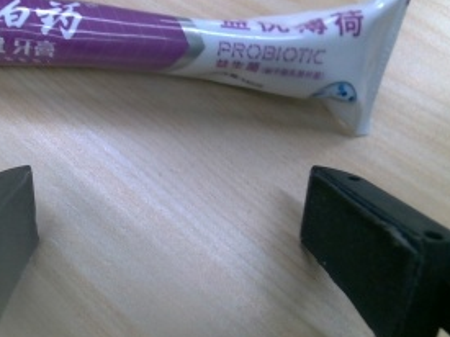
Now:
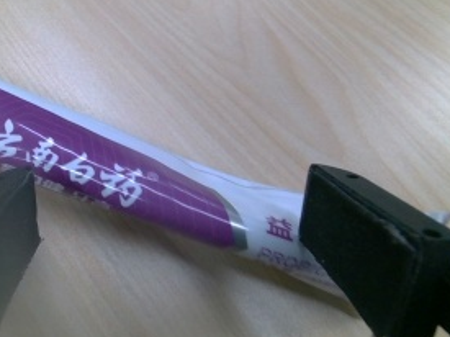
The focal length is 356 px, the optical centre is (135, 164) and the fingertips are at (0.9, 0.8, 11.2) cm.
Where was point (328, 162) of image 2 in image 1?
[286, 5]
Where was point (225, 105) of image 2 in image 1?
out of view
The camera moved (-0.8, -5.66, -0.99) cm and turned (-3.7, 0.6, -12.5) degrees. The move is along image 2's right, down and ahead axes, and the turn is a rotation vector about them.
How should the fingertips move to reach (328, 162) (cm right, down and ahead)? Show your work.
Same point in image 1: (286, 5)
Lens distortion: small
Without the rotation = (286, 5) rotated by (3.7, -0.6, 12.5) degrees = (320, 15)
Parallax in y = 15 − 162 = -147 px
Pixels from centre = 15 − 164 = -149 px
Depth = (focal length × move down − pixels from centre × move ahead) ÷ parallax = (356 × (-5.66) − (-149) × (-0.99)) ÷ (-147) = (-2014.96 − 147.51) ÷ (-147) = -2162.47 ÷ (-147) = 14.7 cm
Right of the camera = (x − centre x) × depth ÷ focal length = (328 − 135) × 14.7 ÷ 356 = 8.0 cm
Down from the camera = (y − centre y) × depth ÷ focal length = (162 − 164) × 14.7 ÷ 356 = -0.1 cm
Offset = (right, down, depth) − fingertips = (8.0, -0.1, 14.7) − (0.9, 0.8, 11.2) = (7.1, -0.9, 3.5) cm
Between the fingers? no
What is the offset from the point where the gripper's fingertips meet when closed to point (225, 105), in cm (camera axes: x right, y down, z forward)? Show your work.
Same point in image 1: out of view, so can't triangulate
Depth by eye ≈ 15.1 cm
Right of the camera = (x − centre x) × depth ÷ focal length = (225 − 135) × 15.1 ÷ 356 = 3.8 cm
Down from the camera = (y − centre y) × depth ÷ focal length = (105 − 164) × 15.1 ÷ 356 = -2.5 cm
Offset = (right, down, depth) − fingertips = (3.8, -2.5, 15.1) − (0.9, 0.8, 11.2) = (2.9, -3.3, 3.9) cm
Between the fingers? no
